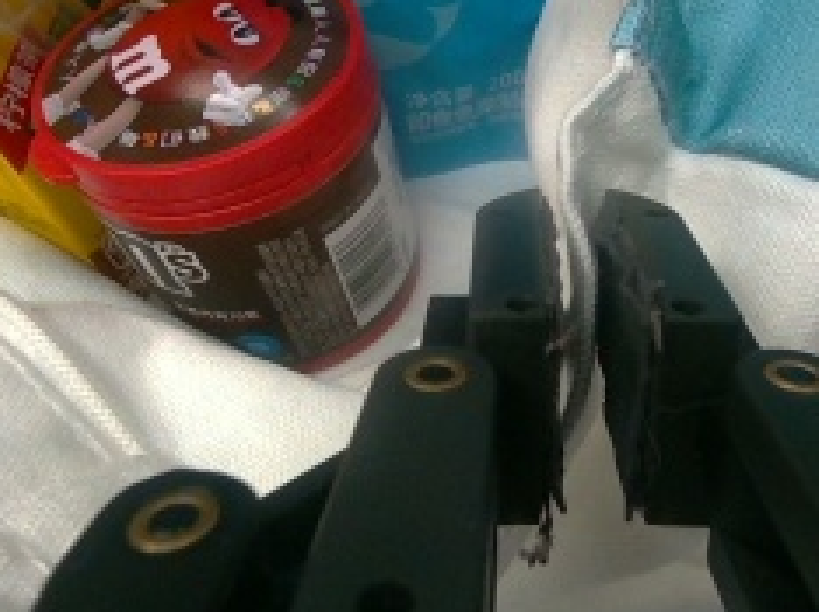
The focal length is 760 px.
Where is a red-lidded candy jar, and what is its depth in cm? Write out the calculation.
Location: (229, 155)
Opposite edges: (92, 209), (372, 143)
Apparent span = √((372 − 92)² + (209 − 143)²) = 288 px
True span ≈ 5.2 cm
Depth = focal length × true span / apparent span = 760 × 5.2 / 288 = 13.7 cm
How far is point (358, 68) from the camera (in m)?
0.143
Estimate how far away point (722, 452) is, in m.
0.076
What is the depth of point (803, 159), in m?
0.122
